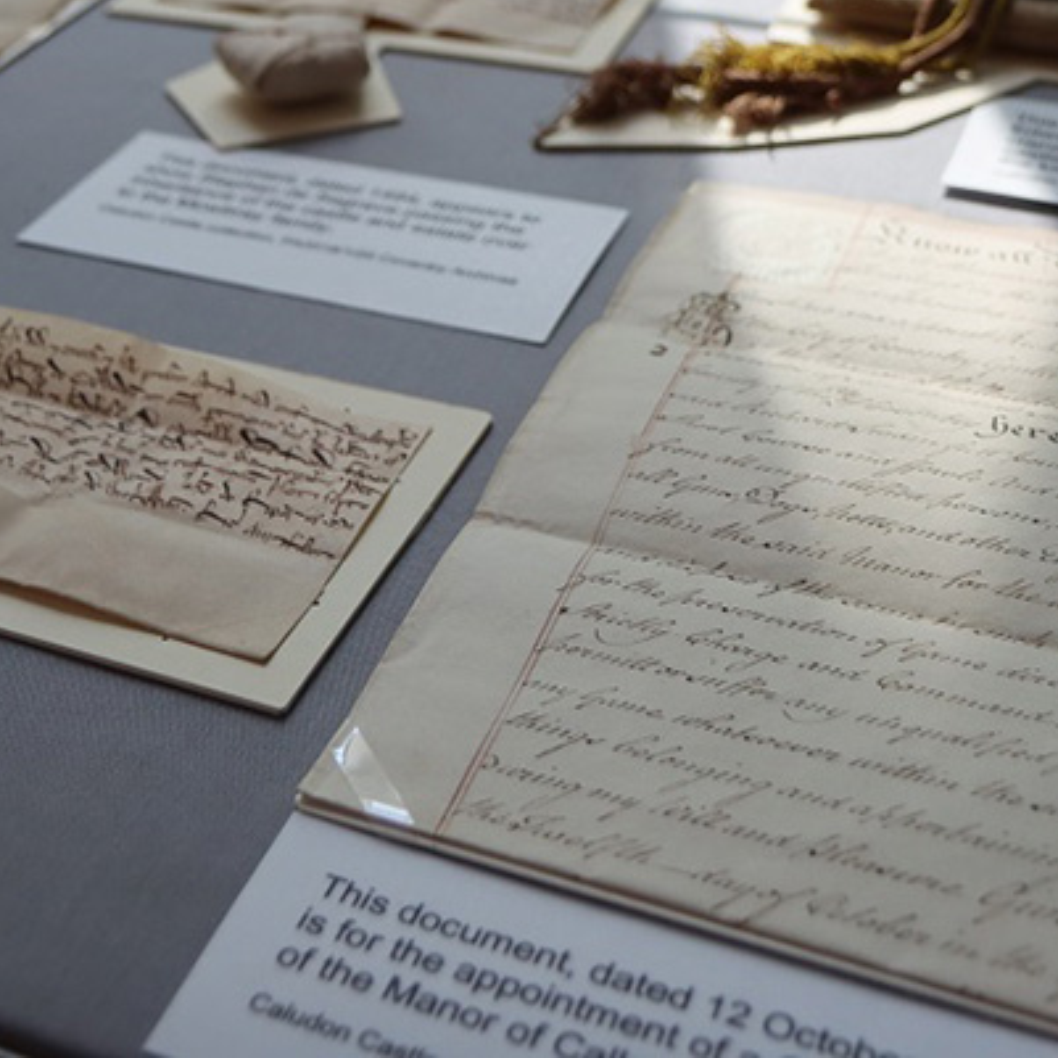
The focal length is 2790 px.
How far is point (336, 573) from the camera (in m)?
0.59
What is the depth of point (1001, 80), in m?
0.80
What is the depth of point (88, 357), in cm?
66.3
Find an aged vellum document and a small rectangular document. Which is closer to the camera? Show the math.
Aged vellum document: at (6, 465), depth ≈ 62.5 cm
Small rectangular document: at (336, 233), depth ≈ 72.1 cm
Compare the depths: 62.5 < 72.1
Closer: aged vellum document
